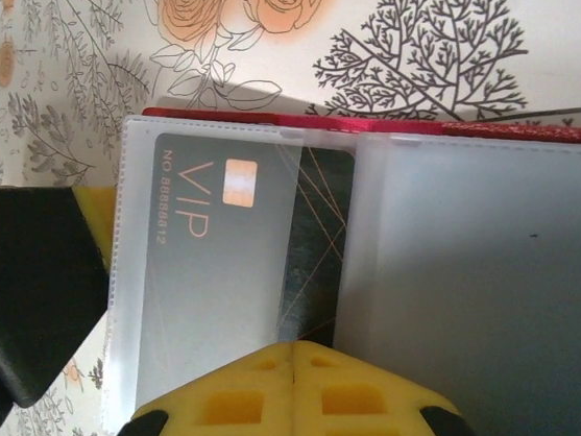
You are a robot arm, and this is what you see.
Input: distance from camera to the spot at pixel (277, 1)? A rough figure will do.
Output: 11 centimeters
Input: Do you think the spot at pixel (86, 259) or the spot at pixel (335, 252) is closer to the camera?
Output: the spot at pixel (335, 252)
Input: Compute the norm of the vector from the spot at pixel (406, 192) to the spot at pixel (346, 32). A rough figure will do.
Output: 4 centimeters
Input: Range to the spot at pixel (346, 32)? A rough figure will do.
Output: 9 centimeters
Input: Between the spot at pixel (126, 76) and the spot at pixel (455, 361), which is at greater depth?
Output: the spot at pixel (126, 76)
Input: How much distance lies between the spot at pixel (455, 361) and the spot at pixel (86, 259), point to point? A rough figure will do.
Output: 10 centimeters
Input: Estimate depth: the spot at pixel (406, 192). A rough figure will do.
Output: 8 centimeters
